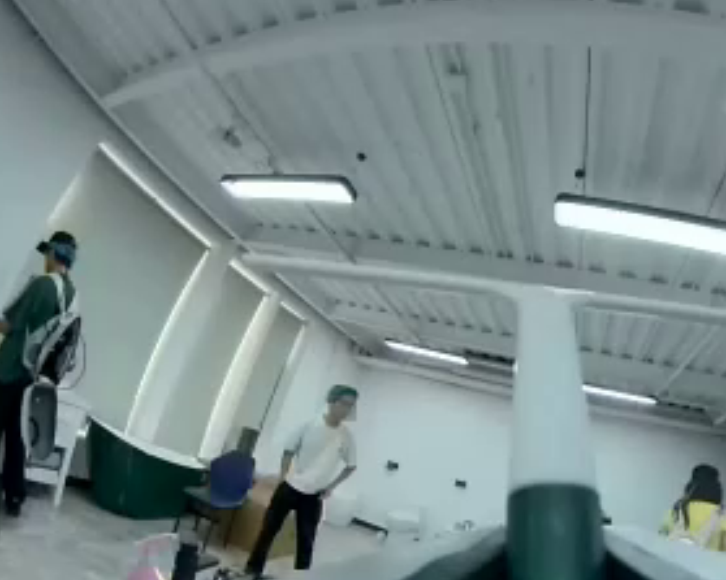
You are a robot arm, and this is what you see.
Distance of the point at <503, 162> relative to the point at <607, 131>, in m? roughly 0.63 meters
Distance of the point at <334, 430> relative to the point at <446, 139>, in m? roughly 2.16 meters
Distance of the point at <461, 422> relative to the point at <456, 126>, in m? roughly 4.26 meters
Tell me the distance between the camera and the point at <607, 131>. Use m. roughly 1.57 meters
Depth of the point at <456, 126> from the viewer, in m? roughly 2.02 meters
How far does the point at <292, 440> lie from the point of view of this shot, in m? roughly 3.02 meters
Who's farther from the camera here, the point at <461, 422> or the point at <446, 139>? the point at <461, 422>
